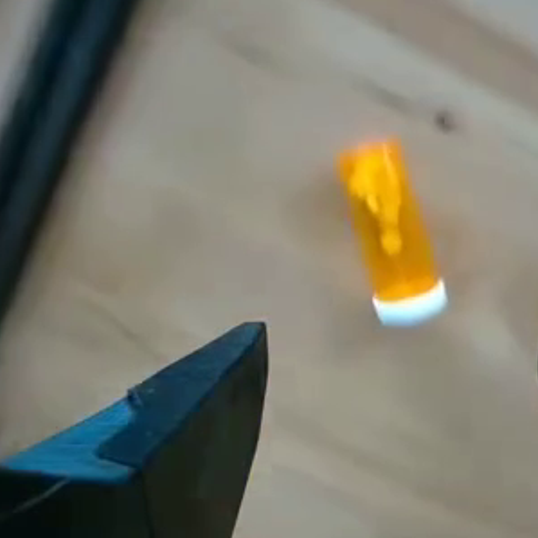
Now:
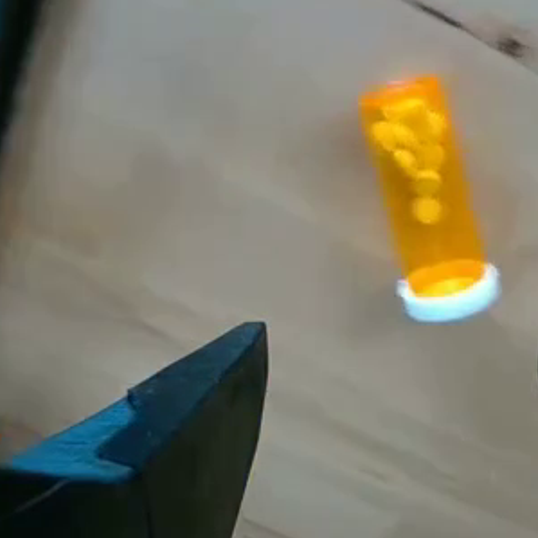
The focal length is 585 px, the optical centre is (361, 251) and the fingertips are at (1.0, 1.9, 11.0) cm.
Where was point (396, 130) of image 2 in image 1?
[366, 181]
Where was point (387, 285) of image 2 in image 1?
[361, 305]
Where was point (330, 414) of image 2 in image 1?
[317, 425]
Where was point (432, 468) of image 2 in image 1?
[409, 475]
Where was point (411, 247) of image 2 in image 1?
[379, 272]
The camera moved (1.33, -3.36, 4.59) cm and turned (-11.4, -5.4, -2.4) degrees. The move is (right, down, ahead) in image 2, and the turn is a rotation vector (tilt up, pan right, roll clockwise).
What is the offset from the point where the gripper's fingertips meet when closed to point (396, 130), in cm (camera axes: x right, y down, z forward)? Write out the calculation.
Same point in image 1: (366, 181)
Lens distortion: small
With the camera's turn undone = (366, 181) rotated by (11.4, 5.4, 2.4) degrees = (429, 59)
Parallax in y = 59 - 130 = -71 px
Pixels from centre = 59 - 251 = -192 px
Depth = (focal length * move down - pixels from centre * move ahead) / parallax = (585 * (-3.36) - (-192) * 4.59) / (-71) = (-1965.6 - (-881.28)) / (-71) = -1084.32 / (-71) = 15.3 cm
Right of the camera = (x - centre x) * depth / focal length = (396 - 361) * 15.3 / 585 = 0.9 cm
Down from the camera = (y - centre y) * depth / focal length = (130 - 251) * 15.3 / 585 = -3.2 cm
Offset = (right, down, depth) - fingertips = (0.9, -3.2, 15.3) - (1.0, 1.9, 11.0) = (-0.1, -5.1, 4.3) cm
Would closing now pinch that exact spot? no
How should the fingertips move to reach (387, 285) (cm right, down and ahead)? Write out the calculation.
Same point in image 1: (361, 305)
Lens distortion: small
With the camera's turn undone = (361, 305) rotated by (11.4, 5.4, 2.4) degrees = (417, 189)
Parallax in y = 189 - 285 = -96 px
Pixels from centre = 189 - 251 = -62 px
Depth = (focal length * move down - pixels from centre * move ahead) / parallax = (585 * (-3.36) - (-62) * 4.59) / (-96) = (-1965.6 - (-284.58)) / (-96) = -1681.02 / (-96) = 17.5 cm
Right of the camera = (x - centre x) * depth / focal length = (387 - 361) * 17.5 / 585 = 0.8 cm
Down from the camera = (y - centre y) * depth / focal length = (285 - 251) * 17.5 / 585 = 1.0 cm
Offset = (right, down, depth) - fingertips = (0.8, 1.0, 17.5) - (1.0, 1.9, 11.0) = (-0.2, -0.9, 6.5) cm
Would closing now pinch that exact spot? no
